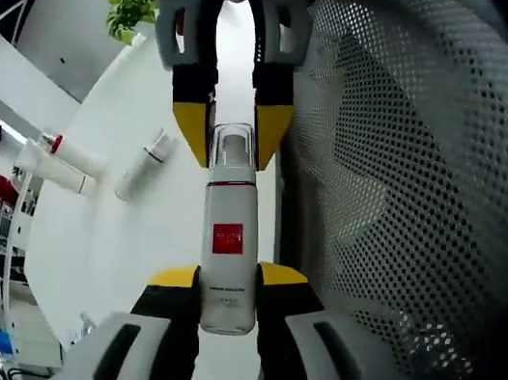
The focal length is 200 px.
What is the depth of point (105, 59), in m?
2.316
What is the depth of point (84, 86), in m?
2.651
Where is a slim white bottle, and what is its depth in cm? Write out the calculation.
Position in the image: (230, 219)
Edge pixels: (204, 228), (257, 230)
Apparent size = sqrt((257 - 204)^2 + (230 - 228)^2) = 53 px
Physical size: about 2.7 cm
Depth = focal length * physical size / apparent size = 200 * 2.7 / 53 = 10.2 cm
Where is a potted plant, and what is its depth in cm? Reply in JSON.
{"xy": [125, 9], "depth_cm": 68.9}
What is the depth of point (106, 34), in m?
1.963
